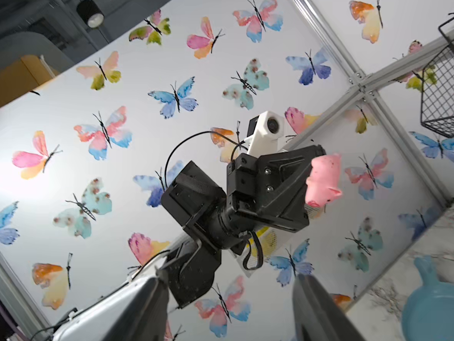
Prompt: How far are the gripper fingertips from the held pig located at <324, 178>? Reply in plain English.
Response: It measures 6.5 inches.

